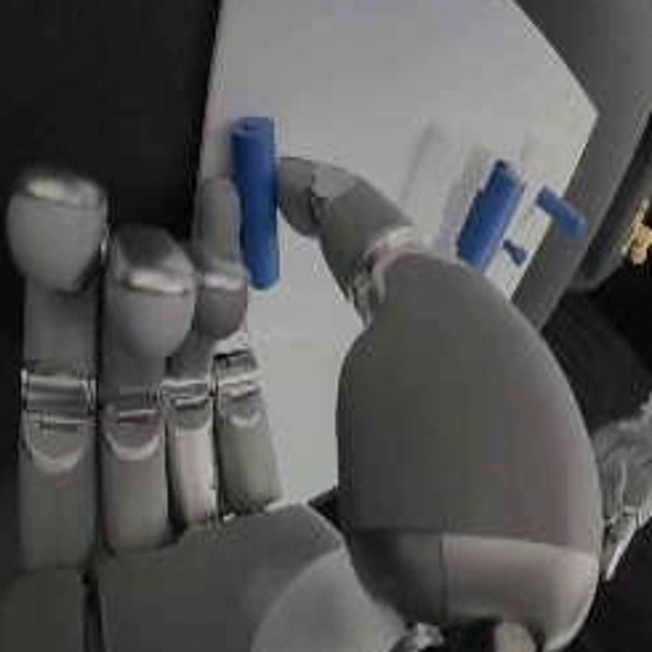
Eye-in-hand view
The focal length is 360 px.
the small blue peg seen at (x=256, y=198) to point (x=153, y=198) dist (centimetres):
4
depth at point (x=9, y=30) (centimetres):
6
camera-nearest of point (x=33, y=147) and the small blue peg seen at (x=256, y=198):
point (x=33, y=147)
